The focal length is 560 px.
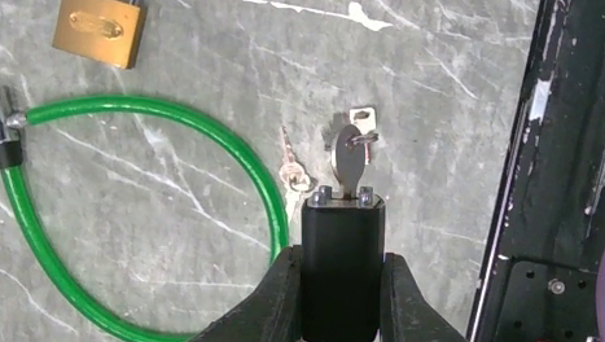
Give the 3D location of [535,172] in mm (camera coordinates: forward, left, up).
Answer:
(399, -174, -1)

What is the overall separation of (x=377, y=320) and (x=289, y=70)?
319 millimetres

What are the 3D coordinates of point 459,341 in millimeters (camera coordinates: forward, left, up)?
(84, -25, -27)

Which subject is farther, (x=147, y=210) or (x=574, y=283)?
(x=147, y=210)

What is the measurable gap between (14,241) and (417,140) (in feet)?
1.064

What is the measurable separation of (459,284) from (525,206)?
78 mm

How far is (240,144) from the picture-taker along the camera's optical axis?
0.426 meters

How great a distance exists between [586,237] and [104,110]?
1.210ft

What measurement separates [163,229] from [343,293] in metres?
0.346

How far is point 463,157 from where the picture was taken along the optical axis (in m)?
0.407

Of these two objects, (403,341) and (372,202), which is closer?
(403,341)

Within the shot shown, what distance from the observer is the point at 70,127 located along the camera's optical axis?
17.72 inches

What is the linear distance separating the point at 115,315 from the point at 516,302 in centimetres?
31.4

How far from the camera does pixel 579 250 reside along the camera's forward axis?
396 millimetres

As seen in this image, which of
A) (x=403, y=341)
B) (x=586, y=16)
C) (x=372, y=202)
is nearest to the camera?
(x=403, y=341)

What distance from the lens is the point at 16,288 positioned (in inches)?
18.52

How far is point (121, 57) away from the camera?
0.426 m

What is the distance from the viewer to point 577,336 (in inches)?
15.67

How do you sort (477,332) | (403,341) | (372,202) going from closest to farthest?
(403,341) → (372,202) → (477,332)

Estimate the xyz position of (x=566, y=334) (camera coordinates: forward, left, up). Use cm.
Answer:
(40.0, -20.2, -12.5)

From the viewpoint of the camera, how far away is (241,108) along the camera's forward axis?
0.429 metres

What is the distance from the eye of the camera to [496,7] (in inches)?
15.48

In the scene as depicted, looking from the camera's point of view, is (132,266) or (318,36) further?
(132,266)
